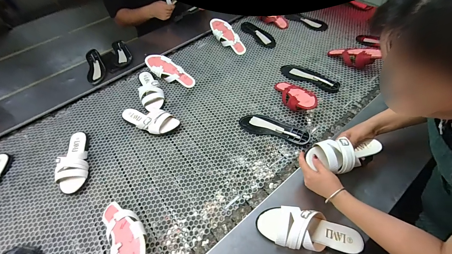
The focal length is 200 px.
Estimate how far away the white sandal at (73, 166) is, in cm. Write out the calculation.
Opposite edges: (73, 133), (73, 193)
Physical size ≈ 20.7 cm
Size in pixels = 193 - 133 = 60 px
Distance from the camera = focal length · physical size / size in pixels = 200 · 20.7 / 60 = 69.0 cm
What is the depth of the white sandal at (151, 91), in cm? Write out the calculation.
Opposite edges: (140, 73), (158, 109)
Physical size ≈ 17.7 cm
Size in pixels = √((158 - 140)² + (109 - 73)²) = 40 px
Distance from the camera = focal length · physical size / size in pixels = 200 · 17.7 / 40 = 88.5 cm
